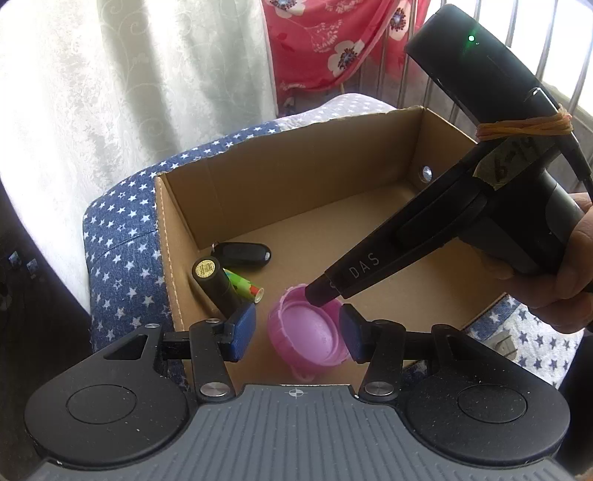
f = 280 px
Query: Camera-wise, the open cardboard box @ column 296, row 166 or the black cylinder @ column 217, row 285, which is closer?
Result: The black cylinder, I think.
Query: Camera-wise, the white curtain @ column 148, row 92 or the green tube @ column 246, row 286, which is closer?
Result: The green tube, I think.
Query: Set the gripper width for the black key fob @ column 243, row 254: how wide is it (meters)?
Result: Approximately 0.026 meters.
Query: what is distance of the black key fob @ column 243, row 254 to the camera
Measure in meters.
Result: Looks like 0.268 meters.
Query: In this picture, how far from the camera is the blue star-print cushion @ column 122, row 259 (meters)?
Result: Roughly 0.286 meters from the viewpoint.
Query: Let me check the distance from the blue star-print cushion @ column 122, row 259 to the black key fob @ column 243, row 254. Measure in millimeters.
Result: The distance is about 157 millimeters.
